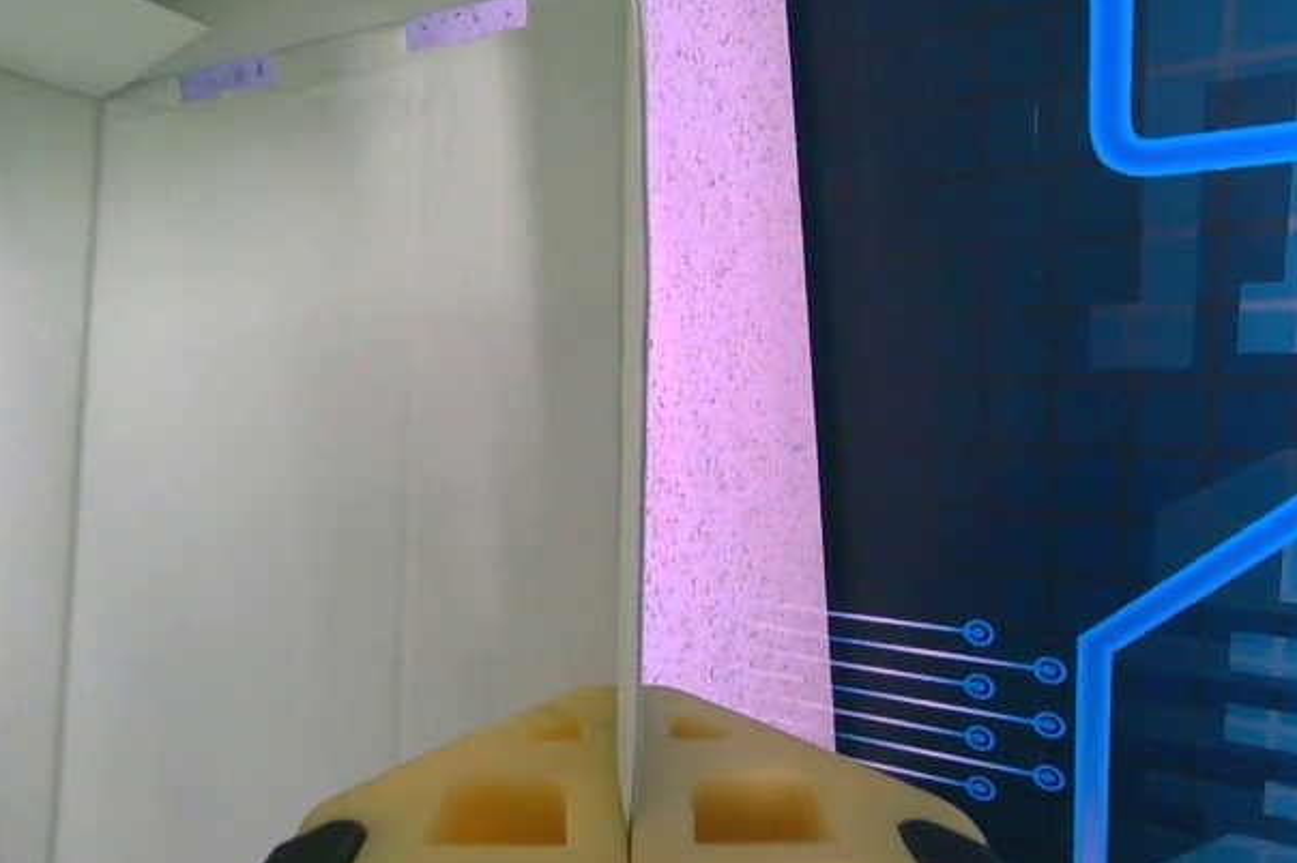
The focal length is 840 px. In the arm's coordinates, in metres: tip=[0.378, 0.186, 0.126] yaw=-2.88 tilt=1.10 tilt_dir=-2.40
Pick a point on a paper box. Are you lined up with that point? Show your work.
Paper box: at (290, 256)
Where the gripper would land if lowered straight down: (241, 639)
Offset right in the image: about 0.008 m
Offset up in the image: about 0.059 m
Image right, in the arm's axes = (cos(yaw), sin(yaw)) = (cos(-2.88), sin(-2.88)) = (-0.966, -0.259)
Image up, in the arm's axes = (-sin(yaw), cos(yaw)) = (0.259, -0.966)
Move = offset right * image right + offset up * image up = 0.008 * (-0.966, -0.259) + 0.059 * (0.259, -0.966) = (0.008, -0.059) m
New position = tip + move = (0.378, 0.186) + (0.008, -0.059) = (0.386, 0.127) m
Distance to move = sqrt(0.008^2 + (-0.059)^2) = 0.060 m
Lined up (within 0.02 m)? 0.060 >= 0.02, so no
